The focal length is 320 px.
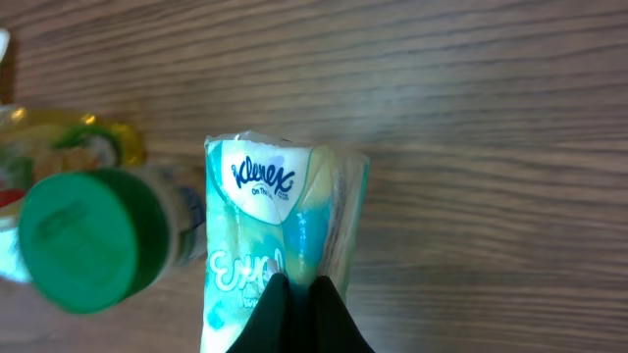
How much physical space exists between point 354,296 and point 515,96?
0.15 m

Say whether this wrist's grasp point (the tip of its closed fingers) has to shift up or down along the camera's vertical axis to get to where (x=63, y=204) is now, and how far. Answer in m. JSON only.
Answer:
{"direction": "up", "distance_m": 0.022}

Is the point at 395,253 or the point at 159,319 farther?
the point at 159,319

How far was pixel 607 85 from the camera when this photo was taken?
6.45 inches

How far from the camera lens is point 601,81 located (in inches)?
6.47

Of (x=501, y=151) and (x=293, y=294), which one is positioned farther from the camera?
(x=501, y=151)

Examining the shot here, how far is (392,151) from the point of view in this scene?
0.623ft

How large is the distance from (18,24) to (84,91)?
0.256 ft

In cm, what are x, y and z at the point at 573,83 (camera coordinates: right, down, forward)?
(13.9, -4.8, 16.7)

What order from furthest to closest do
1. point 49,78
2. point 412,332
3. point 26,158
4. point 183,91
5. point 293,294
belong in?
1. point 49,78
2. point 183,91
3. point 412,332
4. point 26,158
5. point 293,294

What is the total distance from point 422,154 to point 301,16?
112 mm

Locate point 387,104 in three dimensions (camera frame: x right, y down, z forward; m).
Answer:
(0.045, -0.042, 0.188)

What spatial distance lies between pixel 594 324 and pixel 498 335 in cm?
4.8

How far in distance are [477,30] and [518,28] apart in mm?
21

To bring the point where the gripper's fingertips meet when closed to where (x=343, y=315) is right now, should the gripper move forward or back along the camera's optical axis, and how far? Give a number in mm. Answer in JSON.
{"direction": "back", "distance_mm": 26}

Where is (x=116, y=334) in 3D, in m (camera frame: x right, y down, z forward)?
(-0.151, 0.124, 0.244)

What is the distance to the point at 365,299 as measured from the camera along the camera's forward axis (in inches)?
7.88

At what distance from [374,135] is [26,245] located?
18.6cm

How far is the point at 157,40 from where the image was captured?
217 mm

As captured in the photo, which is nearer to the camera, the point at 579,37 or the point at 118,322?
the point at 579,37

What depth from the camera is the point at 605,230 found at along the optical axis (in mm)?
169

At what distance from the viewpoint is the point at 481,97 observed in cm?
17.7

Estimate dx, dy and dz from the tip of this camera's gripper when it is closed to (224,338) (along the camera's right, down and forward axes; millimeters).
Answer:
(-28, 19, 9)

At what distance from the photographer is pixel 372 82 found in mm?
189

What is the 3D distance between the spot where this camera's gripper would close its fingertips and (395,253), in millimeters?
113

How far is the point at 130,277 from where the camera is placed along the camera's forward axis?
13.9 cm

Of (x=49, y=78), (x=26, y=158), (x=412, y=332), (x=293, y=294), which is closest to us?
(x=293, y=294)
